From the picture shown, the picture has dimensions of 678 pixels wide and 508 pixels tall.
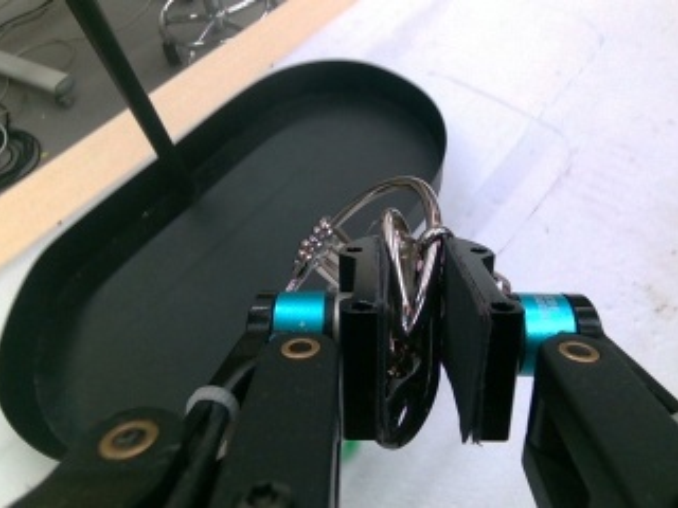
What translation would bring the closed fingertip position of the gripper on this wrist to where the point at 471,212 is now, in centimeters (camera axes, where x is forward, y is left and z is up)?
(17.9, -6.8, 3.4)

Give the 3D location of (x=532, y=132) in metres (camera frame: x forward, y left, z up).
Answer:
(0.320, -0.139, 0.087)

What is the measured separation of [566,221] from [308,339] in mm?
257

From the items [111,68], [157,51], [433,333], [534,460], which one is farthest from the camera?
[157,51]

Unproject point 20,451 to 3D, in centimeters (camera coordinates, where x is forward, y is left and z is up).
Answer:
(24.8, 16.5, -10.3)

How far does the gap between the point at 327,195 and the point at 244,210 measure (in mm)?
55

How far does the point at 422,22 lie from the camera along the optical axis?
0.40m

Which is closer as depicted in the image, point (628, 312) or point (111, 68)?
point (111, 68)

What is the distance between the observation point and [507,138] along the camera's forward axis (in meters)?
0.32

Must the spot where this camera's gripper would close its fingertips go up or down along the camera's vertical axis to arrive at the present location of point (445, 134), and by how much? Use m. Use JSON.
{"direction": "up", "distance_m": 0.084}

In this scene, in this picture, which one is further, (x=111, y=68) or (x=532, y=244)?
(x=532, y=244)

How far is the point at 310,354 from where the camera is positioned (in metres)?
0.07

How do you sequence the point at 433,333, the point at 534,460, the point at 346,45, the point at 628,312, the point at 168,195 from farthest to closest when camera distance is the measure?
the point at 346,45, the point at 168,195, the point at 628,312, the point at 433,333, the point at 534,460

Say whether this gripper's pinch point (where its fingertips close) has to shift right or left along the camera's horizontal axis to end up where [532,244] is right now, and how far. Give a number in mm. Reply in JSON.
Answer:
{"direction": "right", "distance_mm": 102}

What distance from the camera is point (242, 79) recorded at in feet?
1.33

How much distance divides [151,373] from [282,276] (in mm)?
89

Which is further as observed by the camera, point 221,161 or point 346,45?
point 346,45

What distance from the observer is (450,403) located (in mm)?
234

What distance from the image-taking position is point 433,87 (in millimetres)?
353

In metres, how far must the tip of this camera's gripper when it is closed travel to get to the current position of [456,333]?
0.02

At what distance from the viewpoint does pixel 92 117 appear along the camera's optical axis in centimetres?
138.0

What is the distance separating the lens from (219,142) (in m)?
0.33

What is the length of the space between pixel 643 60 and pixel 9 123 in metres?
1.60

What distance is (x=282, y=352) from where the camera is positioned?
7.1 centimetres

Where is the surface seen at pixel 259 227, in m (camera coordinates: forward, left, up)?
(0.301, 0.051, 0.017)

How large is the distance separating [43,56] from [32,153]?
45.8 cm

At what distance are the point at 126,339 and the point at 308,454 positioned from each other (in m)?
0.25
